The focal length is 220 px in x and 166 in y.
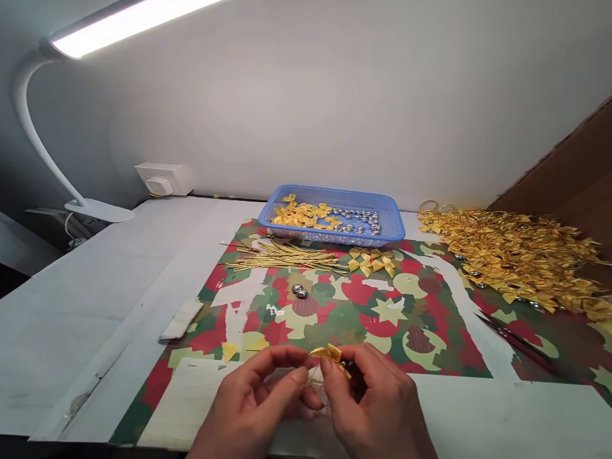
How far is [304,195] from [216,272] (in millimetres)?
298

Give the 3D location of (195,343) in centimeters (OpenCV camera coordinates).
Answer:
(-13.2, 18.1, 27.3)

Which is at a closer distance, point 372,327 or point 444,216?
point 372,327

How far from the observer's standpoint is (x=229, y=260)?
1.239 ft

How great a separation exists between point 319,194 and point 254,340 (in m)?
0.394

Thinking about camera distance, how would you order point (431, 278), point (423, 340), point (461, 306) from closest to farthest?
1. point (423, 340)
2. point (461, 306)
3. point (431, 278)

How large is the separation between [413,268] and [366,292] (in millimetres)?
114

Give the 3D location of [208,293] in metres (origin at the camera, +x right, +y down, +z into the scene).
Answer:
(-0.140, 0.124, 0.326)

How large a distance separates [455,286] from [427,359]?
162 mm

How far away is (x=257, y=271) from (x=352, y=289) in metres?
0.159

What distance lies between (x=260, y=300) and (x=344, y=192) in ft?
1.160

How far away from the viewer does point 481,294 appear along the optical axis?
13.56 inches

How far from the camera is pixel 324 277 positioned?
14.16 inches

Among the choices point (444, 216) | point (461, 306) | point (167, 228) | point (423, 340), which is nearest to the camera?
point (423, 340)

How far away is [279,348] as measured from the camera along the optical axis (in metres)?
0.226

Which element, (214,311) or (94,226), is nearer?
(214,311)

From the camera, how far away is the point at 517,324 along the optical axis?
0.307 m

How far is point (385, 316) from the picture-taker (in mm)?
309

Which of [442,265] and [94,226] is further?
[94,226]

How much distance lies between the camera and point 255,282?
346 mm

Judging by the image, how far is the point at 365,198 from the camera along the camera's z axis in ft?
1.670

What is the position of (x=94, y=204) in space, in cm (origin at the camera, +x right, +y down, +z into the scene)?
(-44.1, -7.2, 47.0)

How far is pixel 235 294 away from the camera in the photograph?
1.074 ft
